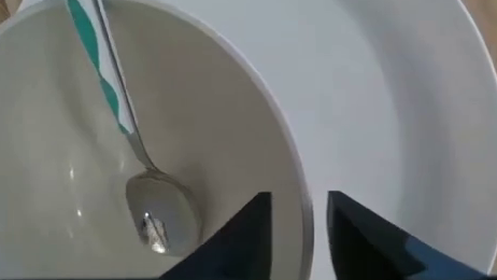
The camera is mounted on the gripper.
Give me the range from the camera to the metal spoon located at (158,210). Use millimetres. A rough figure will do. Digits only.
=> 170
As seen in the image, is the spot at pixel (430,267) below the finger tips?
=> yes
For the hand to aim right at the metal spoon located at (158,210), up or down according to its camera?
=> down
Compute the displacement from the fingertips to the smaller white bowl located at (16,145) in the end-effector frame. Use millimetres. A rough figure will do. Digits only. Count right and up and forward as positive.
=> (-121, 3, 46)
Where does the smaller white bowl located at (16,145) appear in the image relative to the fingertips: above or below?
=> above
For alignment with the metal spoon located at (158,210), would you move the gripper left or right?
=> left
